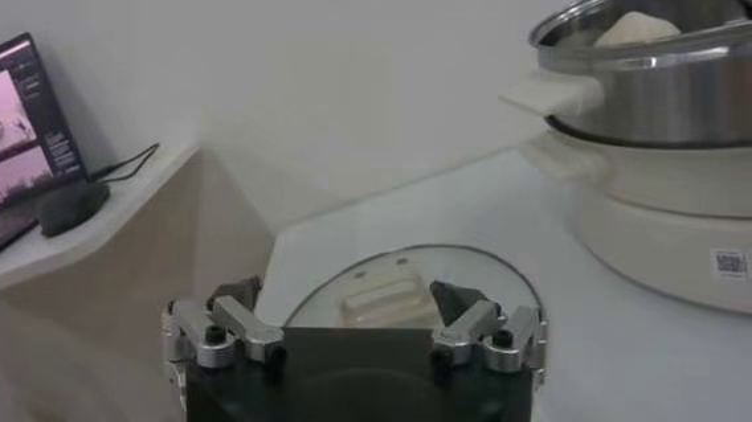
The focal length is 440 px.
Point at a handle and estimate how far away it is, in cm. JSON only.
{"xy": [550, 93], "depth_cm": 33.1}
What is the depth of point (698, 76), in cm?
25.8
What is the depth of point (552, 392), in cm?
32.9
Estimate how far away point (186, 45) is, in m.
0.673
